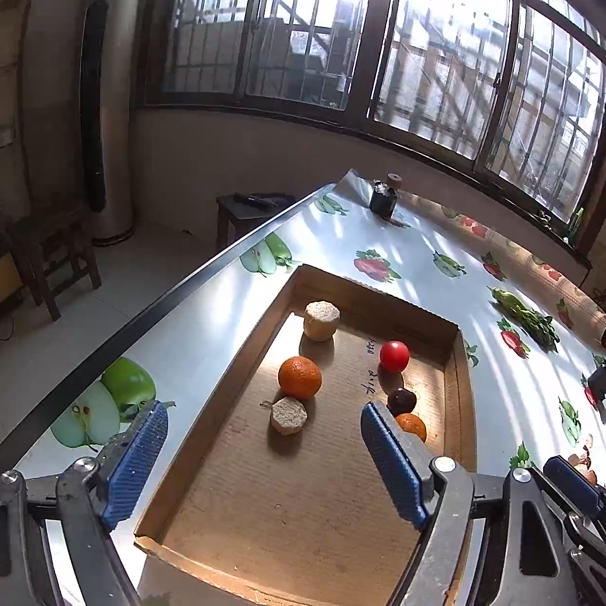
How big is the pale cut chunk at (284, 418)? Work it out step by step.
Physical size ≈ 2.7 cm
Endpoints: (275, 428), (301, 402)
Apparent size = √((301 - 275)² + (428 - 402)²) = 37 px
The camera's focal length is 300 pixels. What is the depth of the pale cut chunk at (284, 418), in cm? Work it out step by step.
Depth = focal length × physical size / apparent size = 300 × 2.7 / 37 = 21.9 cm
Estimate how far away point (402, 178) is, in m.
1.044
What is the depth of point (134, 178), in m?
1.657
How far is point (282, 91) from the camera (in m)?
1.203
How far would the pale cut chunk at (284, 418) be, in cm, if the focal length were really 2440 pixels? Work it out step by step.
Depth = focal length × physical size / apparent size = 2440 × 2.7 / 37 = 178.1 cm
